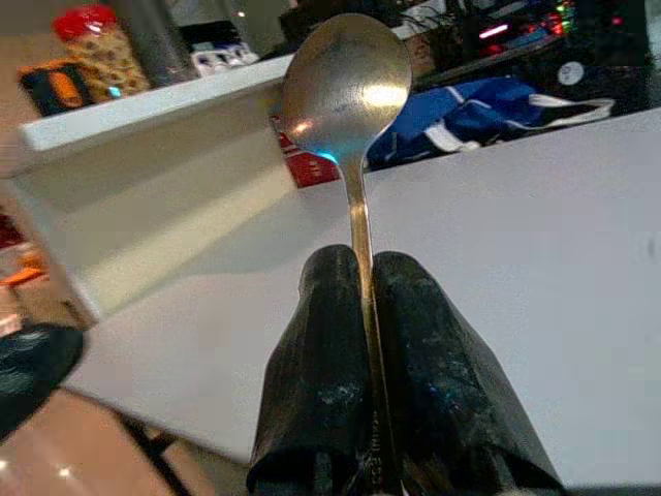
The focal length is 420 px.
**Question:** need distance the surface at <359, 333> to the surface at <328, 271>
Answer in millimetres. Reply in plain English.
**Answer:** The actual distance between the surface at <359, 333> and the surface at <328, 271> is close to 19 mm.

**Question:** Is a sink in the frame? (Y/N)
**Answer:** N

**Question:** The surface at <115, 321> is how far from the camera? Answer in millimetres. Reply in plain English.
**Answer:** The camera's distance to the surface at <115, 321> comes out to 668 mm.

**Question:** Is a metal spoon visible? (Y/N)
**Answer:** Y

